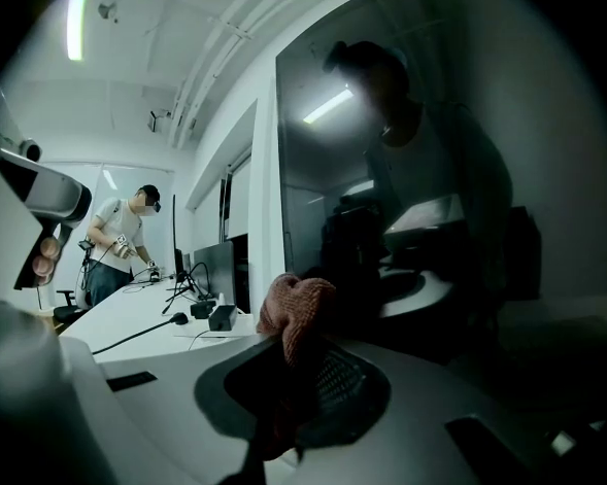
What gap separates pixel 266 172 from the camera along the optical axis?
537 mm

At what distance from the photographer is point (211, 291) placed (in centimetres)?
66.1

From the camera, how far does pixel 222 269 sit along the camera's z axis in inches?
21.24

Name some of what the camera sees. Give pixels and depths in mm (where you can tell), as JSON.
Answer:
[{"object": "cloth", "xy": [294, 309], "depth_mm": 84}, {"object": "glossy screen", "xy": [427, 183]}]

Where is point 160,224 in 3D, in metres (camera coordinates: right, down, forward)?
(-2.101, -0.296, 1.807)

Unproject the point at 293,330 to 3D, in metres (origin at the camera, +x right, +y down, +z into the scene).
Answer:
(-0.006, 0.049, 0.080)

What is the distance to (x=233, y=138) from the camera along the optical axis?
36.16 inches

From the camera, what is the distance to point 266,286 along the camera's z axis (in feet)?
1.628

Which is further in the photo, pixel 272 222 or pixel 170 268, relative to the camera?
pixel 170 268

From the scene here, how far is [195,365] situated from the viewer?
0.153ft

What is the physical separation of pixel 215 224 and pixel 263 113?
3.561ft

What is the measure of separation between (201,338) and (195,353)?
361 mm

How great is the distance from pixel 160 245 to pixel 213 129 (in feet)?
5.721

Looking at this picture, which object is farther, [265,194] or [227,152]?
[227,152]

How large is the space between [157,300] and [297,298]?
0.885 m

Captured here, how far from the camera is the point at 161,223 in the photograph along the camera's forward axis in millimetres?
1815

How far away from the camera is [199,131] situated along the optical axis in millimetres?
2003

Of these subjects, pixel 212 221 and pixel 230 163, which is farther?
pixel 212 221
